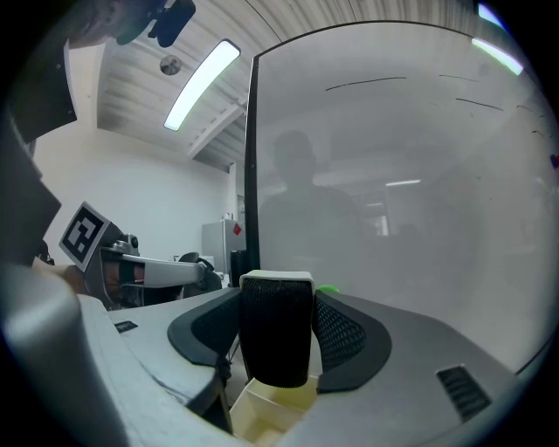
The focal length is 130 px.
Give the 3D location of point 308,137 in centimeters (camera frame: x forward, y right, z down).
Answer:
(15.0, 3.7, -10.9)

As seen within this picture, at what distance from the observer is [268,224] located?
168 mm

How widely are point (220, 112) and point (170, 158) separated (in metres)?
1.289

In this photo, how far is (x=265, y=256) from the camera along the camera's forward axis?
167 mm

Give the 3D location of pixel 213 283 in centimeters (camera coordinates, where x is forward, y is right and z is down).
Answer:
(57.6, -32.5, 29.8)

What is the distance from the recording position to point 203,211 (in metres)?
2.411

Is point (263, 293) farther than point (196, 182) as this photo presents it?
No

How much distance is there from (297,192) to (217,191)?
2.977m

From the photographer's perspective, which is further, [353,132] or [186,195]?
[186,195]

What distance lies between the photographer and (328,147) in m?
0.139

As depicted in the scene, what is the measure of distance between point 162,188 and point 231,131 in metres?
1.577

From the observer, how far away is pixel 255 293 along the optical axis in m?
0.086

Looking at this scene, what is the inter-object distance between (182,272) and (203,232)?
2548 mm

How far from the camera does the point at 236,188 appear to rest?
283.1 centimetres

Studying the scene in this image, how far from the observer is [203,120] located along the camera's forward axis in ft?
5.392

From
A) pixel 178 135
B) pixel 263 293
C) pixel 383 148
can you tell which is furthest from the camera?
pixel 178 135

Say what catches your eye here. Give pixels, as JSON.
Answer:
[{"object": "eraser", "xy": [276, 327]}]

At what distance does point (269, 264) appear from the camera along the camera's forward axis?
0.535 feet
